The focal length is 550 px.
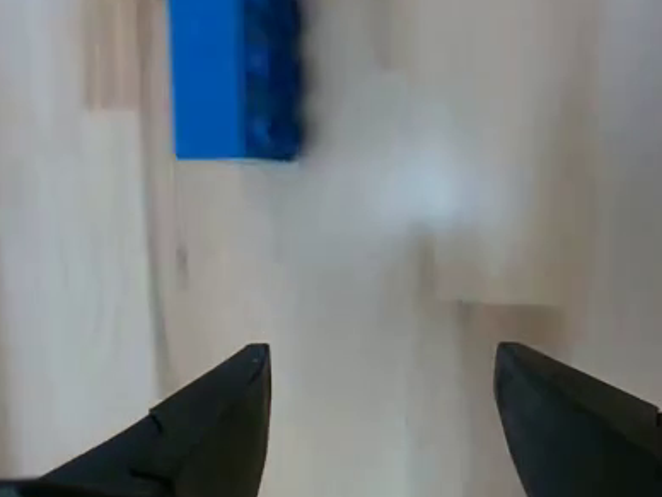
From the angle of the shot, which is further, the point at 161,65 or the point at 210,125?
the point at 161,65

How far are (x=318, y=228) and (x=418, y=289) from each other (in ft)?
0.11

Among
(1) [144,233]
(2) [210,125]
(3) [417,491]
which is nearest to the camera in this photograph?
(2) [210,125]

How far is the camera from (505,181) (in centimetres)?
14.3

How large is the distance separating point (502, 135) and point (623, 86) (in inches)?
1.15

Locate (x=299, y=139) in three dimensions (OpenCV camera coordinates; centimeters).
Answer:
(-0.9, -3.0, 15.7)

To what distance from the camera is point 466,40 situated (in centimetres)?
14.2

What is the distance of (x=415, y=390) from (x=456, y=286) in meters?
0.03

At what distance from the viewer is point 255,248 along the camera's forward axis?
16.8 centimetres

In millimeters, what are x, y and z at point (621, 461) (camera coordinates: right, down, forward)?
(36, 26, 67)

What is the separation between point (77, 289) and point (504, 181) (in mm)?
145

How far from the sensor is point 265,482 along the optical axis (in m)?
0.17

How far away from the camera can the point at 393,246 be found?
154 mm

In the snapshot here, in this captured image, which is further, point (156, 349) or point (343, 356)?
point (156, 349)

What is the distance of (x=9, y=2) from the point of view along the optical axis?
7.40 inches

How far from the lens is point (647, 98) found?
0.13 meters

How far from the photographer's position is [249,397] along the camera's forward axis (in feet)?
0.28
